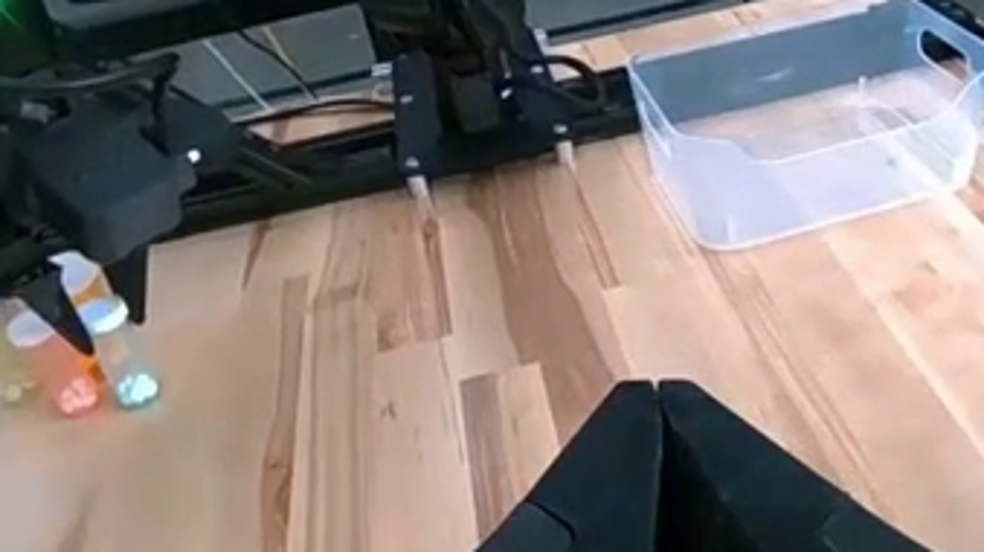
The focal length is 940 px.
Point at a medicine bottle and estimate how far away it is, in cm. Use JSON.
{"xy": [108, 318], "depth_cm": 49.7}
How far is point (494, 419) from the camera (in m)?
0.470
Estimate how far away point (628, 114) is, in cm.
68.4
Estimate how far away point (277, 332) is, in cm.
55.7
